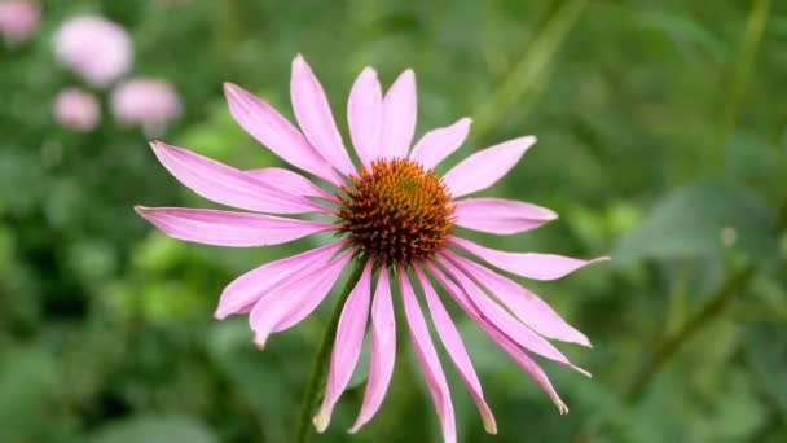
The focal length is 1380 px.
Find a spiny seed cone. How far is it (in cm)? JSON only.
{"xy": [396, 211], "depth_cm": 38.9}
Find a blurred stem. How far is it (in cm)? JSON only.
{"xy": [689, 330], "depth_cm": 49.0}
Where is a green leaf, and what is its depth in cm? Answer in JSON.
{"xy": [702, 226], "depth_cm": 47.1}
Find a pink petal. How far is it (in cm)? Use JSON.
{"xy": [228, 227], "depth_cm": 35.0}
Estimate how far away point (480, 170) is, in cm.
39.4
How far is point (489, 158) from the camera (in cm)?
39.4
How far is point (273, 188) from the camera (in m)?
0.36
